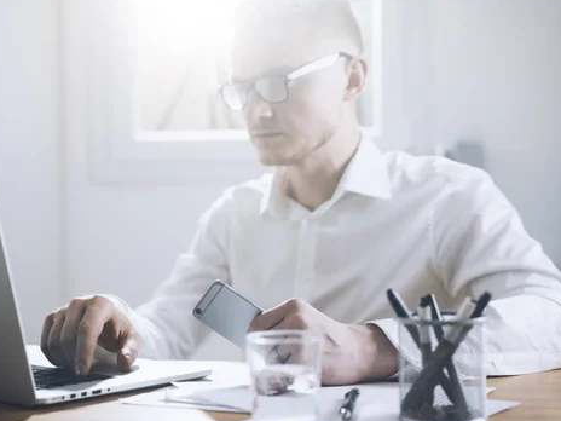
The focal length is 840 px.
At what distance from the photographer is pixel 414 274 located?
161cm

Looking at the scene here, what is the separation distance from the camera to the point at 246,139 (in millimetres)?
2384

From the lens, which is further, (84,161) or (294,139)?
(84,161)

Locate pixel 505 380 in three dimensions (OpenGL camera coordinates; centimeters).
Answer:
(30, -23, -112)

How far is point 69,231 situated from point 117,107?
1.26 feet

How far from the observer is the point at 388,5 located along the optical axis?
2.34 metres

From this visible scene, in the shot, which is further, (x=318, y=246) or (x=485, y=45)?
(x=485, y=45)

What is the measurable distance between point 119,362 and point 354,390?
0.35 meters

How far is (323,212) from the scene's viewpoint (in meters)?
1.68

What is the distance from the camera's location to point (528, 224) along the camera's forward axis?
232cm

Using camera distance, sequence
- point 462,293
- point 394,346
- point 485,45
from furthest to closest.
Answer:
point 485,45 > point 462,293 > point 394,346

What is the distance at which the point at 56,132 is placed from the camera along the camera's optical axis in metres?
2.41

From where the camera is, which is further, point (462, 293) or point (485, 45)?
point (485, 45)

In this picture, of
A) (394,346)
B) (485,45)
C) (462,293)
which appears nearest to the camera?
(394,346)

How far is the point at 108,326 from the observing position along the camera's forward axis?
1.25 m

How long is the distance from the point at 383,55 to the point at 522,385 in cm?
142

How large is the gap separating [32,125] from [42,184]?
0.17 m

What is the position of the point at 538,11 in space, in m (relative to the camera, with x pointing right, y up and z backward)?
(0.72, 0.55, -2.31)

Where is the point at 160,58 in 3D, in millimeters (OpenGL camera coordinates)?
(-371, 468, -2581)

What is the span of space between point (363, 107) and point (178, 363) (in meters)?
1.49

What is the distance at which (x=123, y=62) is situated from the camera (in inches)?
94.2

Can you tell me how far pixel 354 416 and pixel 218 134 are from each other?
1679mm

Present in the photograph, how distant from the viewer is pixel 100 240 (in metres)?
2.40
